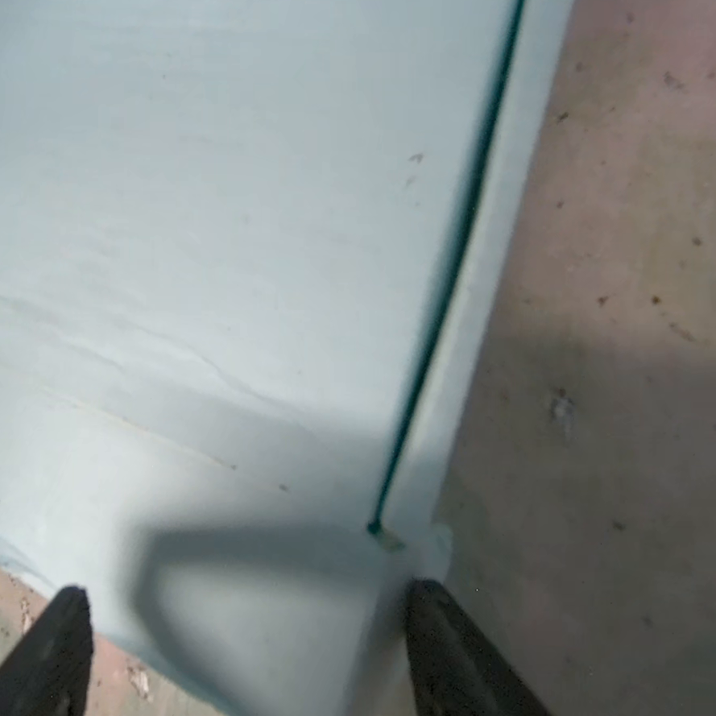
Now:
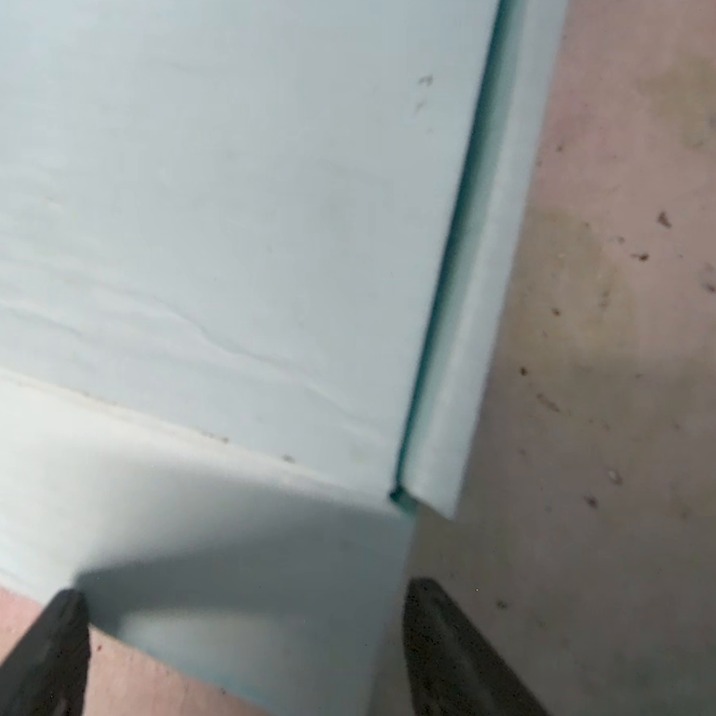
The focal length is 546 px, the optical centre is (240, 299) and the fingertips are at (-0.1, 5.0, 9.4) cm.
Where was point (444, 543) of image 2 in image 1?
[560, 465]
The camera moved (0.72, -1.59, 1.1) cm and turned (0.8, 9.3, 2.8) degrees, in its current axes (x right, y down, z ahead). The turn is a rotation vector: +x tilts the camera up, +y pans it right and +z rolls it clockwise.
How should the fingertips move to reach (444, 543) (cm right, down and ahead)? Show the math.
In image 1: (560, 465)
Lens distortion: small
Corrected for the turn = (560, 465) rotated by (-0.8, -9.3, -2.8) degrees = (458, 448)
Shift in y = 448 - 543 = -95 px
Pixels from centre = 448 - 299 = 149 px
Depth = (focal length · move down - pixels from centre · move ahead) / shift = (546 · (-1.59) - 149 · 1.1) / (-95) = (-868.14 - 163.9) / (-95) = -1032.04 / (-95) = 10.9 cm
Right of the camera ≈ 4.0 cm
Down from the camera ≈ 4.5 cm
From the fingertips = (right, down, depth) - fingertips = (4.0, 4.5, 10.9) - (-0.1, 5.0, 9.4) = (4.1, -0.5, 1.5) cm
Between the fingers? maybe
